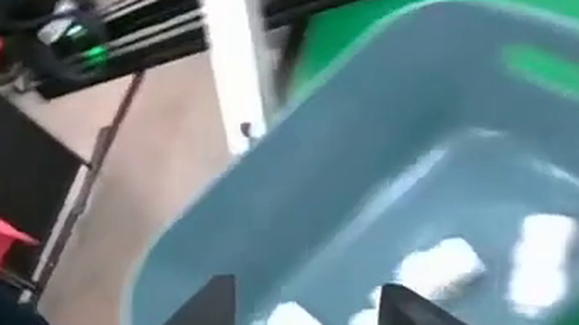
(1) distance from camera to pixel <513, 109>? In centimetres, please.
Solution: 18.9
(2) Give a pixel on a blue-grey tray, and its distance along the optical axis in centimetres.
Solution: <456, 176>, 21.0 centimeters
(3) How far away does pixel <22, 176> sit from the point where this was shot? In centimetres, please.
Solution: 177.4
